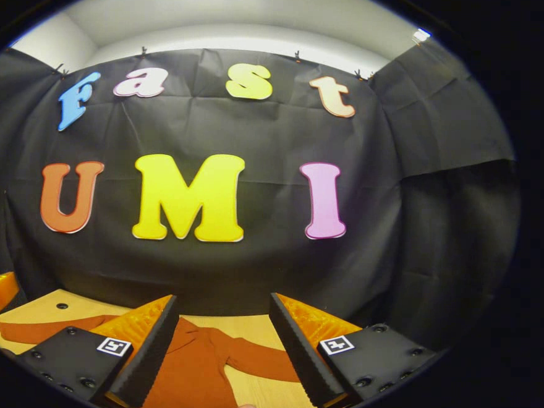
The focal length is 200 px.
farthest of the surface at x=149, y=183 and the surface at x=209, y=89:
The surface at x=209, y=89
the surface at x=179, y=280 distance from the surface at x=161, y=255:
119 millimetres
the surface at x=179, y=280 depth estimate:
562 millimetres
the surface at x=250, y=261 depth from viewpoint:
626 millimetres
